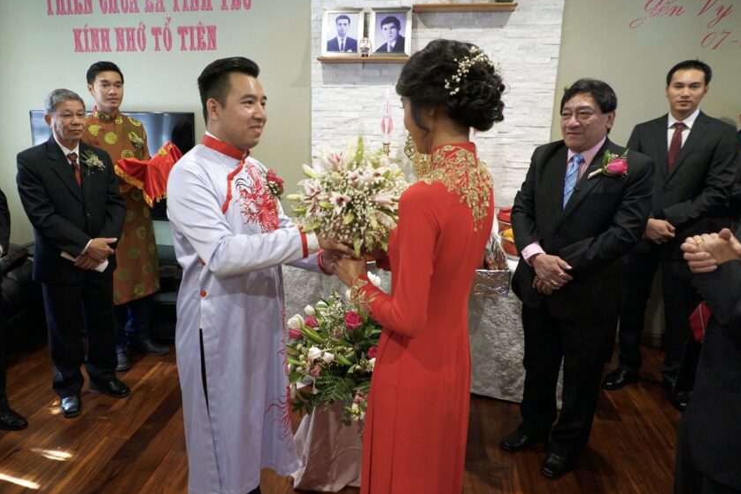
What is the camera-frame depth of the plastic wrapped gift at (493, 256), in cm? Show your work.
Edges: (493, 236), (489, 296)
Real span across the view ~ 34.5 cm
Apparent span = sqrt((493 - 489)**2 + (296 - 236)**2) = 60 px
Focal length ~ 500 px
Distance from the camera = focal length * real span / apparent span = 500 * 34.5 / 60 = 287.5 cm
